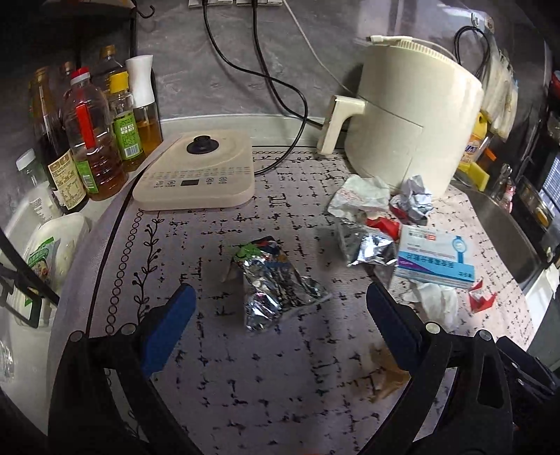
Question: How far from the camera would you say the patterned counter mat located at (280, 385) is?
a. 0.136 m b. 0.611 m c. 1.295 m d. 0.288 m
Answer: a

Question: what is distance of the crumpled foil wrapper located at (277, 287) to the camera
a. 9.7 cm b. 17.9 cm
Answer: b

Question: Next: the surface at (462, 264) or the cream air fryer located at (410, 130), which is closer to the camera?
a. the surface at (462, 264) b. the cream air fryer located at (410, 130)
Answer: a

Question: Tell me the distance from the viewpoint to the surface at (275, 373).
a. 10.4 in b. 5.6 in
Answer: b

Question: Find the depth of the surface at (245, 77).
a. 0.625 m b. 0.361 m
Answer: b

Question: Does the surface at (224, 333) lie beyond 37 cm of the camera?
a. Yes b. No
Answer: b

